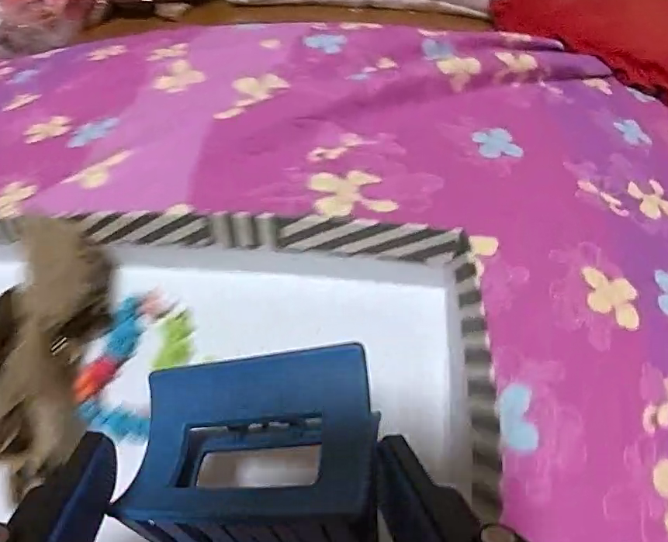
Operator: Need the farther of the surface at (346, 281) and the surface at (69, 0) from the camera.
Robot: The surface at (69, 0)
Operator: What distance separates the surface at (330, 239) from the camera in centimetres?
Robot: 20.0 cm
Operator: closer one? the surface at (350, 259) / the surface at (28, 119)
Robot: The surface at (350, 259)
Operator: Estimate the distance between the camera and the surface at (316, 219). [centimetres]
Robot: 19.3 cm
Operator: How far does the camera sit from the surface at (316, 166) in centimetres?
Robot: 28.1 cm
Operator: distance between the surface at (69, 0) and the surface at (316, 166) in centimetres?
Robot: 59.4 cm
